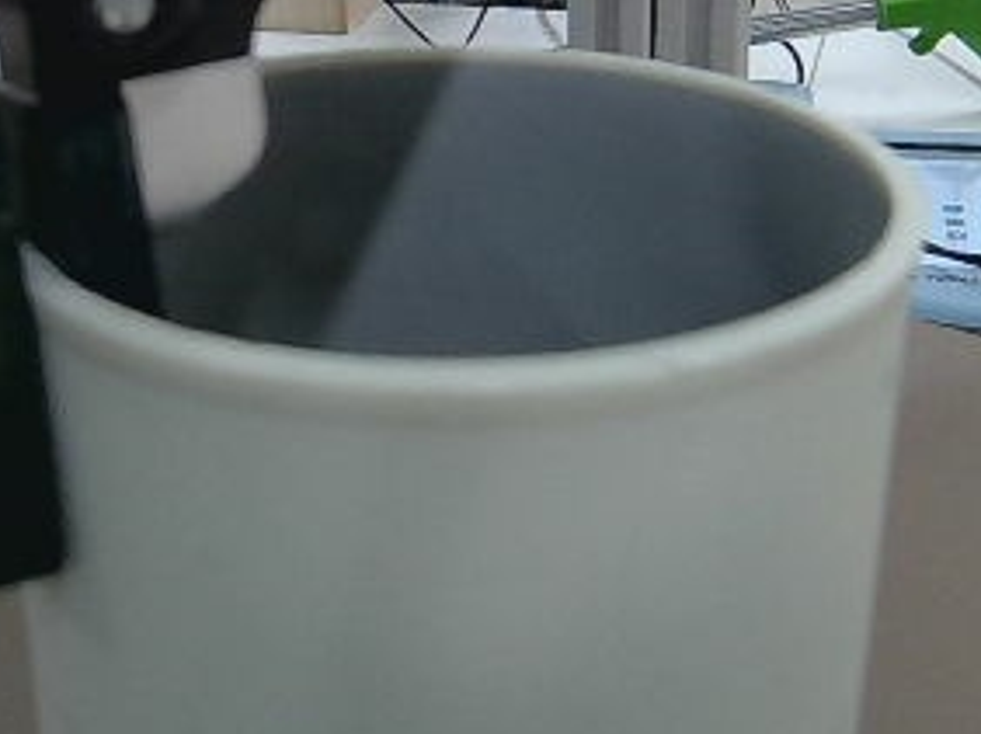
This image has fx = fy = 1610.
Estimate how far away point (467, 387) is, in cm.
10.3
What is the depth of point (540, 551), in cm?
10.6
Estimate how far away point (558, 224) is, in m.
0.170
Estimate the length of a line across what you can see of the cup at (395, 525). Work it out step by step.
True size ≈ 6.1 cm
Edges: (71, 525), (878, 525)
Size in pixels = 878 - 71 = 807 px
